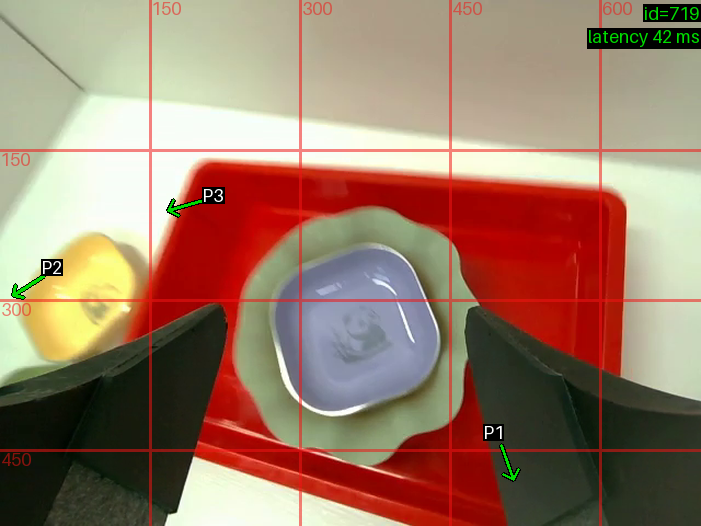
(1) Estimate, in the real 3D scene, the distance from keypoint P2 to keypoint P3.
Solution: 24.2 cm
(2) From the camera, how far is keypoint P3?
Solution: 56.6 cm
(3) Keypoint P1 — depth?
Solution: 10.3 cm
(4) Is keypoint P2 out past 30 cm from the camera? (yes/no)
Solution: yes
